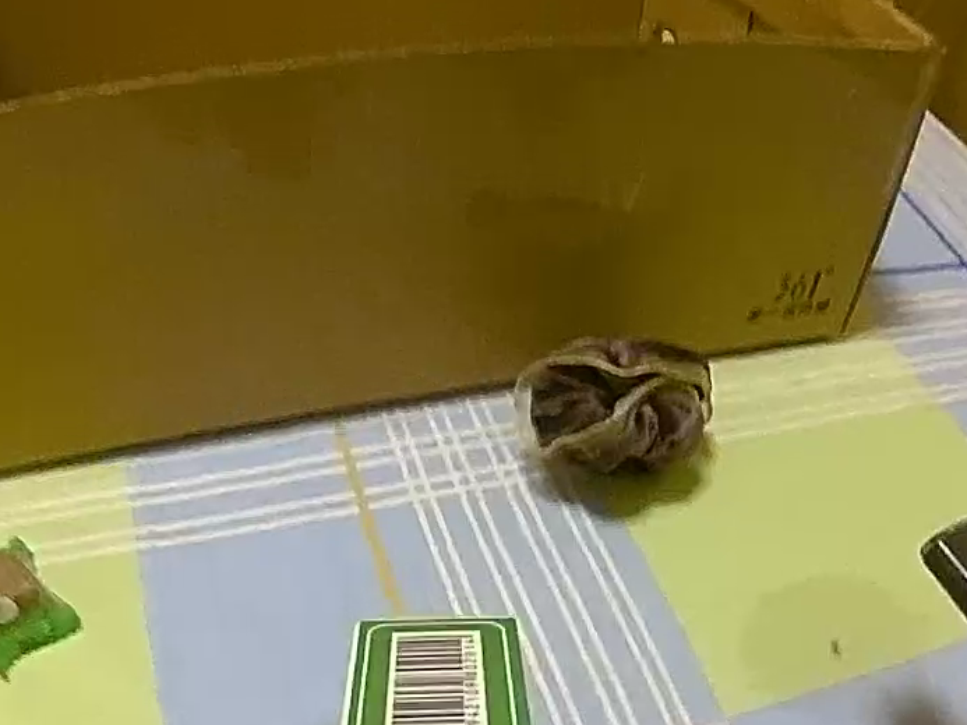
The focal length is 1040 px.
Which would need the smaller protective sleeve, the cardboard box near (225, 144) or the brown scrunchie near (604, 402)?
The brown scrunchie.
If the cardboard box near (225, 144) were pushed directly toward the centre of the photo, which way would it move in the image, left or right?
Right.
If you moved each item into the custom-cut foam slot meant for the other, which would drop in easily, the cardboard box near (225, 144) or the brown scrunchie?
The brown scrunchie.
